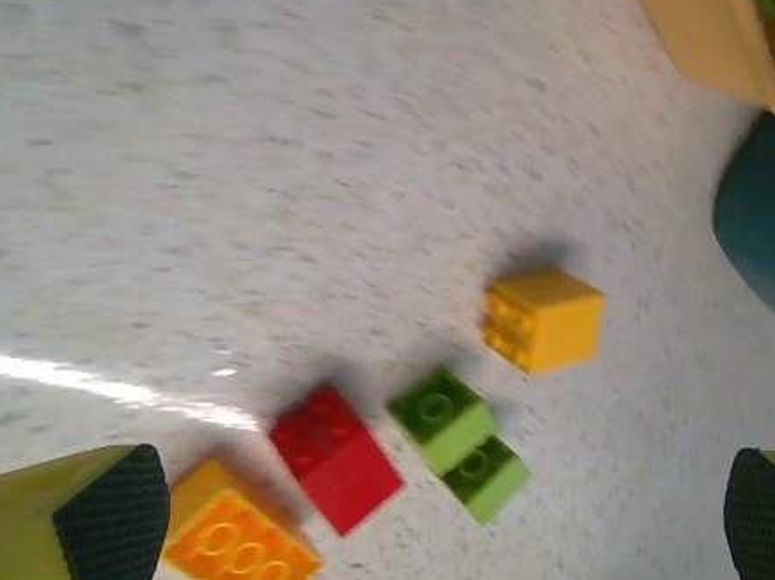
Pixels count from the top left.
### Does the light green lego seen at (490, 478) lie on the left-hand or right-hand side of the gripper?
right

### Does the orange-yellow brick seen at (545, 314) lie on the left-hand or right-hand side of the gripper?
right

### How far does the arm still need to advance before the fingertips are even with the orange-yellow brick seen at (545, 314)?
16.8 centimeters

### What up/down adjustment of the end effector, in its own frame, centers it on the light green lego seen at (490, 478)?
down: 15.8 centimeters

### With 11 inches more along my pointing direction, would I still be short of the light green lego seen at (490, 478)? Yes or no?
no

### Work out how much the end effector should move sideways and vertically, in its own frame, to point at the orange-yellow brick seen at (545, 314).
right: 4.0 centimeters, then down: 8.5 centimeters

